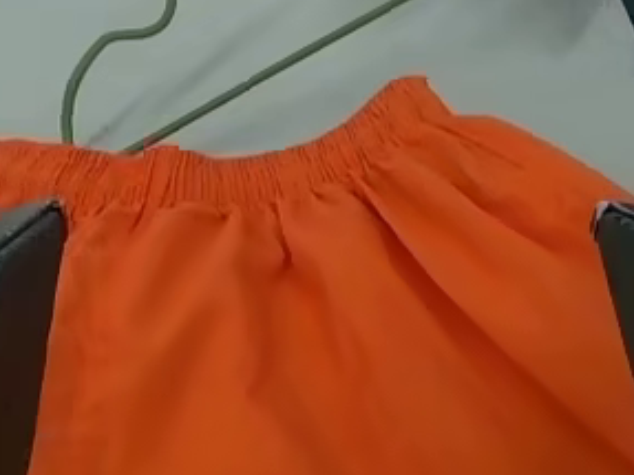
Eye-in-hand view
<question>What's the distance from my viewpoint to the spot at (124, 109)? Reply in plain English.</question>
<answer>38.1 cm from the camera.</answer>
<question>Of the two, the spot at (56, 215) and the spot at (522, 237), which is closest to the camera? Reply in plain English.</question>
<answer>The spot at (56, 215) is closest.</answer>
<question>Compared with the spot at (5, 169), is the spot at (193, 418) closer to the camera? Write 1 for yes and 0 for no.</question>
<answer>1</answer>
<question>Tell me how far into the scene the spot at (469, 321) sits, measured from the camera. Reply in plain English.</question>
<answer>25.9 cm from the camera.</answer>
